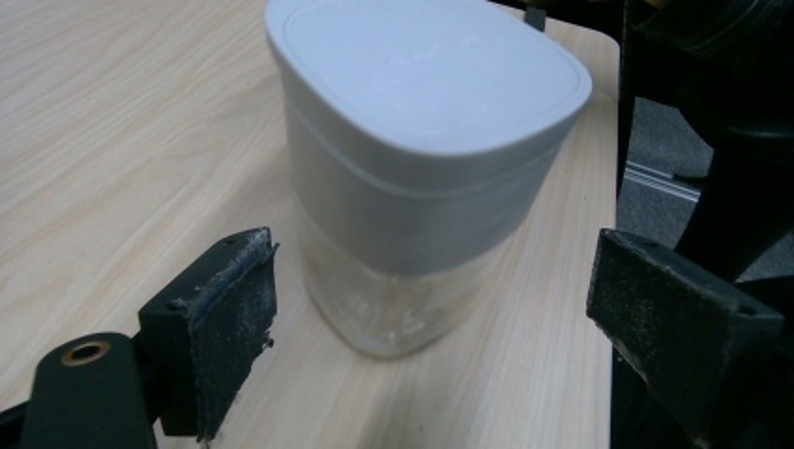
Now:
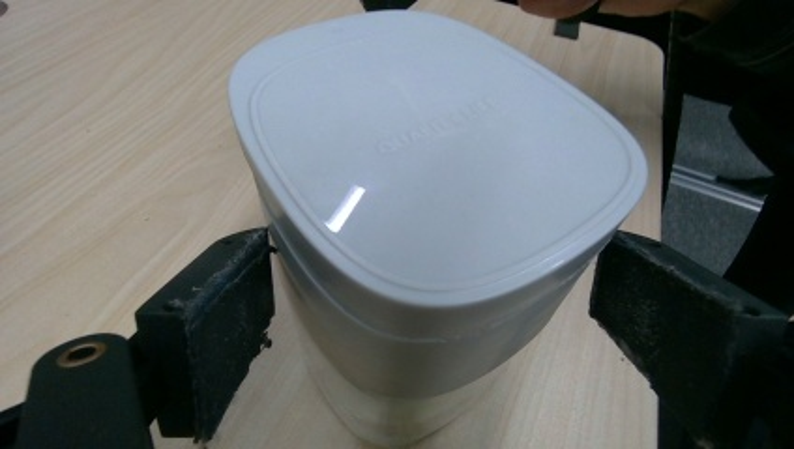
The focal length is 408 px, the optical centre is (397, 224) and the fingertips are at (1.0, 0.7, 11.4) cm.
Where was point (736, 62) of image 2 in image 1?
[681, 48]
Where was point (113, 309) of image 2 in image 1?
[126, 250]
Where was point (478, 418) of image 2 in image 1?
[461, 337]
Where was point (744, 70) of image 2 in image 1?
[688, 54]
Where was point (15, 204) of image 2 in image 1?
[22, 162]
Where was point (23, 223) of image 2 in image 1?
[32, 178]
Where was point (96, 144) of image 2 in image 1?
[99, 110]
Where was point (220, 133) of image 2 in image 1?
[217, 103]
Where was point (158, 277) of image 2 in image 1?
[167, 225]
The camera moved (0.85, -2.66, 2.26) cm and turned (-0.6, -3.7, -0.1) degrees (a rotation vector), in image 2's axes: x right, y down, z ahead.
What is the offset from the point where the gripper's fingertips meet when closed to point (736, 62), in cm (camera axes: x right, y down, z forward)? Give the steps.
Match in image 1: (681, 48)
Lens distortion: small, but there's too little parallax to triangulate reliably
Depth ≈ 23.5 cm
Right of the camera ≈ 19.8 cm
Down from the camera ≈ -9.4 cm
From the fingertips = (right, down, depth) - fingertips = (19.8, -9.4, 23.5) - (1.0, 0.7, 11.4) = (18.8, -10.1, 12.1) cm
Between the fingers? no
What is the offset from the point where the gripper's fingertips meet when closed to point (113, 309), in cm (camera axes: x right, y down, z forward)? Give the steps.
Match in image 1: (126, 250)
Lens distortion: small
Without the rotation = (126, 250) rotated by (0.6, 3.7, 0.1) degrees = (163, 244)
Shift in y = 244 - 309 = -65 px
Pixels from centre = 244 - 224 = 20 px
Depth = (focal length · move down - pixels from centre · move ahead) / shift = (408 · (-2.66) - 20 · 2.26) / (-65) = (-1085.28 - 45.2) / (-65) = -1130.48 / (-65) = 17.4 cm
Right of the camera = (x - centre x) · depth / focal length = (113 - 397) · 17.4 / 408 = -12.1 cm
Down from the camera = (y - centre y) · depth / focal length = (309 - 224) · 17.4 / 408 = 3.6 cm
From the fingertips = (right, down, depth) - fingertips = (-12.1, 3.6, 17.4) - (1.0, 0.7, 11.4) = (-13.1, 2.9, 6.0) cm
Between the fingers? no
